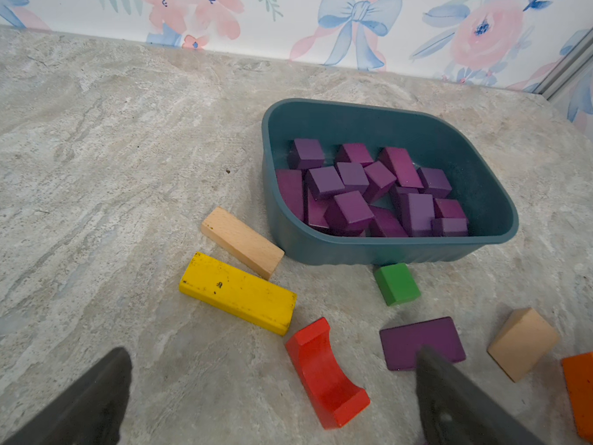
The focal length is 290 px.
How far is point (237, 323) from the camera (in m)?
0.231
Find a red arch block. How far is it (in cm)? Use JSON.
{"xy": [340, 400], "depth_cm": 19.3}
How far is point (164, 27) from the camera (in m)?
0.445
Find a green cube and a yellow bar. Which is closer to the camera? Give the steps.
Green cube: pixel (395, 281), depth ≈ 26.6 cm
Yellow bar: pixel (220, 285), depth ≈ 23.0 cm
Comparison: 23.0 < 26.6
Closer: yellow bar
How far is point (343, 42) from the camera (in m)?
0.513
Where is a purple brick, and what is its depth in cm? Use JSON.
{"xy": [404, 340], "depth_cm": 23.3}
